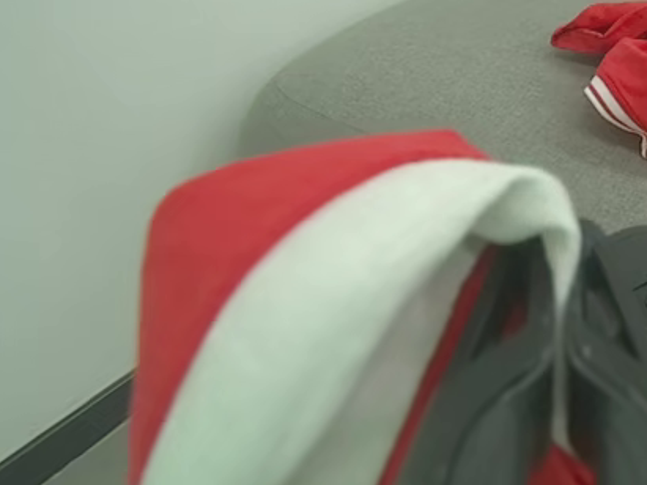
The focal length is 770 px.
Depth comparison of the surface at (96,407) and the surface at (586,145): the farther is the surface at (96,407).
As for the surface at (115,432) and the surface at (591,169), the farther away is the surface at (115,432).
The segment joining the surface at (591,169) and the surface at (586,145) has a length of 1 in.
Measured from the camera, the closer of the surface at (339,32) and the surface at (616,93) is the surface at (616,93).
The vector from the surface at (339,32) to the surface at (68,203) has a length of 12 in.
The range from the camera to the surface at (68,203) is 27 in.
